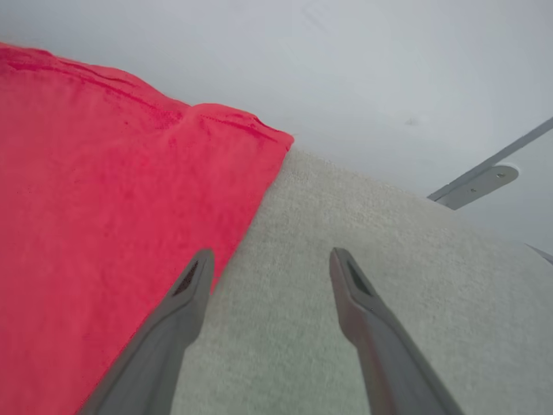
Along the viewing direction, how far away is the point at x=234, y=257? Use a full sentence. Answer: The distance from the camera to the point at x=234, y=257 is 0.208 m.
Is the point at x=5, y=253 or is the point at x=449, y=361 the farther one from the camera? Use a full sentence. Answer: Ranking the point at x=5, y=253 and the point at x=449, y=361 by depth, the farther comes out as the point at x=449, y=361.
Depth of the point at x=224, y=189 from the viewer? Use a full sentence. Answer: Relative to the camera, the point at x=224, y=189 sits at a depth of 0.239 m.
